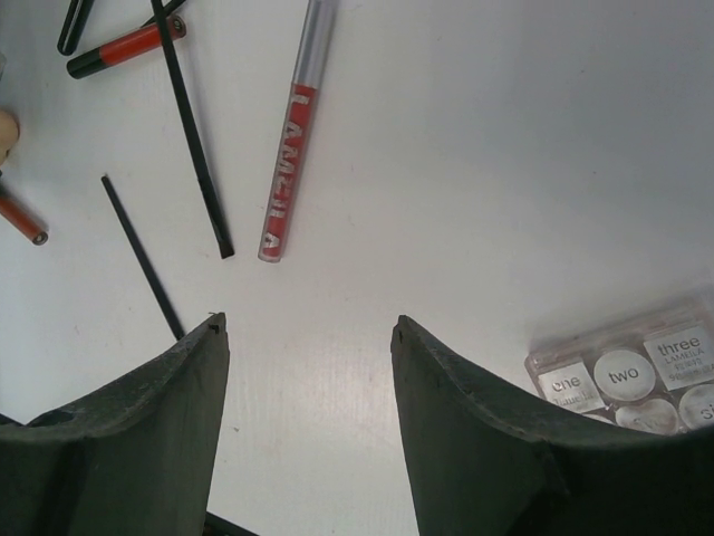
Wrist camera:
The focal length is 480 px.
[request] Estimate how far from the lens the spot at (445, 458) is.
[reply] 9.1 cm
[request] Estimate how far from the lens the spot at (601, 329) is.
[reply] 20.2 cm
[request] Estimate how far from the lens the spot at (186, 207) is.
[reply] 29.6 cm
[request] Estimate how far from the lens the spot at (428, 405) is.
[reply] 10.4 cm
